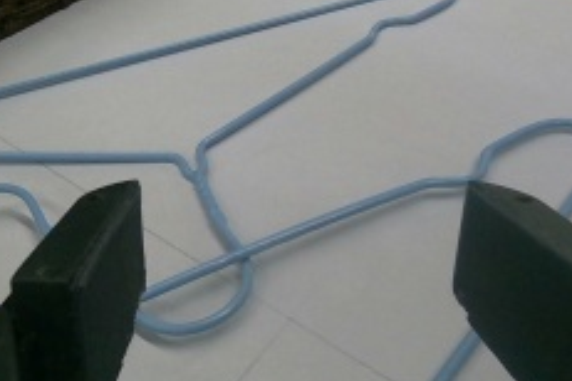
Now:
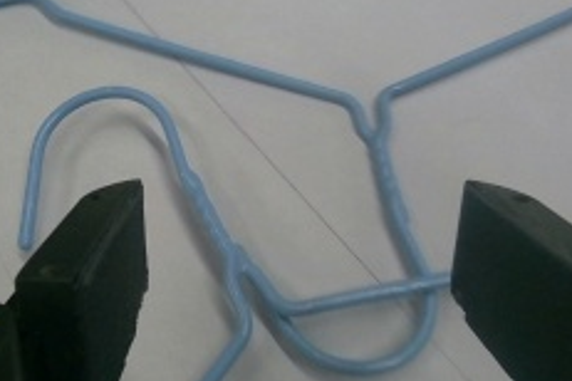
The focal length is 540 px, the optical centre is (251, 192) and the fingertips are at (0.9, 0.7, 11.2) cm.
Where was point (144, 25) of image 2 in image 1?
[13, 147]
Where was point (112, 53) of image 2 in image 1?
out of view
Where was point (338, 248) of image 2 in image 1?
[176, 255]
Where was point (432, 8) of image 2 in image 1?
[230, 85]
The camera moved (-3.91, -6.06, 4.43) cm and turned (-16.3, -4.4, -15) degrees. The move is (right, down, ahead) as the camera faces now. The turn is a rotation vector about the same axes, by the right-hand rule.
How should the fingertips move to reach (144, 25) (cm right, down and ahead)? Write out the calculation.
Same point in image 1: (13, 147)
Lens distortion: small
Without the rotation = (13, 147) rotated by (16.3, 4.4, 15) degrees = (85, -70)
Shift in y = -70 − 25 = -95 px
Pixels from centre = -70 − 192 = -262 px
Depth = (focal length × move down − pixels from centre × move ahead) / shift = (540 × (-6.06) − (-262) × 4.43) / (-95) = (-3272.4 − (-1160.66)) / (-95) = -2111.74 / (-95) = 22.2 cm
Right of the camera = (x − centre x) × depth / focal length = (144 − 251) × 22.2 / 540 = -4.4 cm
Down from the camera = (y − centre y) × depth / focal length = (25 − 192) × 22.2 / 540 = -6.9 cm
Offset = (right, down, depth) − fingertips = (-4.4, -6.9, 22.2) − (0.9, 0.7, 11.2) = (-5.3, -7.6, 11.0) cm
Is that point where the fingertips would close? no
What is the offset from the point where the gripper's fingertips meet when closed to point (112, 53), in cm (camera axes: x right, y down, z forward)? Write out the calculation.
Same point in image 1: out of view, so can't triangulate
Depth by eye ≈ 21.5 cm
Right of the camera = (x − centre x) × depth / focal length = (112 − 251) × 21.5 / 540 = -5.5 cm
Down from the camera = (y − centre y) × depth / focal length = (53 − 192) × 21.5 / 540 = -5.5 cm
Offset = (right, down, depth) − fingertips = (-5.5, -5.5, 21.5) − (0.9, 0.7, 11.2) = (-6.4, -6.2, 10.3) cm
Is that point where the fingertips would close? no
